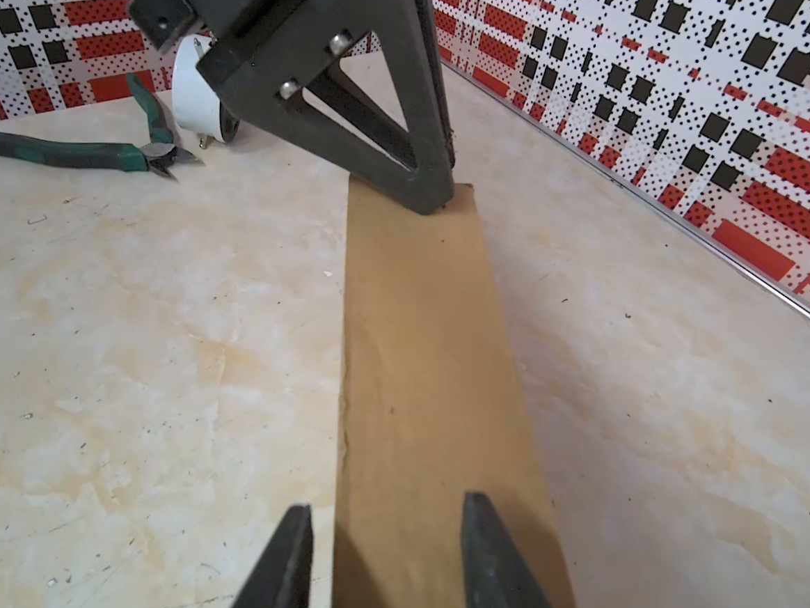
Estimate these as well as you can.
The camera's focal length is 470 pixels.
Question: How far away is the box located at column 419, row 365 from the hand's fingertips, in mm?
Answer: I estimate 43mm.

